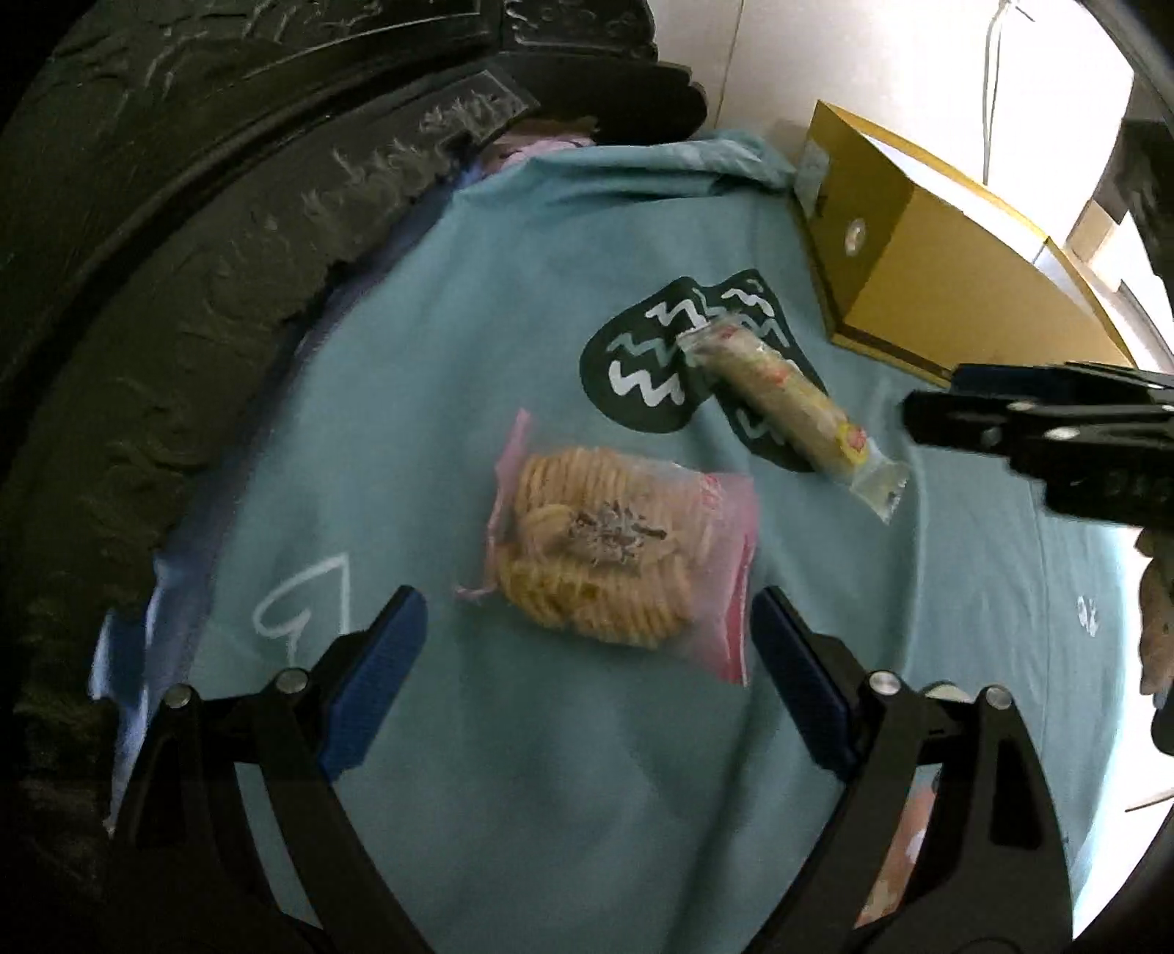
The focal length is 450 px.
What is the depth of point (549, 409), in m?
0.206
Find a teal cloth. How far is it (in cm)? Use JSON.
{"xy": [548, 793], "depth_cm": 12.3}
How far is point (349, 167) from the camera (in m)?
0.171
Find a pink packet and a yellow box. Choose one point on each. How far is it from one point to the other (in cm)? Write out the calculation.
Pink packet: pixel (605, 544), depth ≈ 14.8 cm
Yellow box: pixel (935, 276), depth ≈ 18.0 cm
Gap in the image plane ≈ 23.3 cm
Depth gap = 18.0 − 14.8 = 3.2 cm
Distance = √(gap in the image plane² + depth gap²) = √(23.3² + 3.2²) = 23.5 cm
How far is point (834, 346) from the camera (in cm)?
24.8
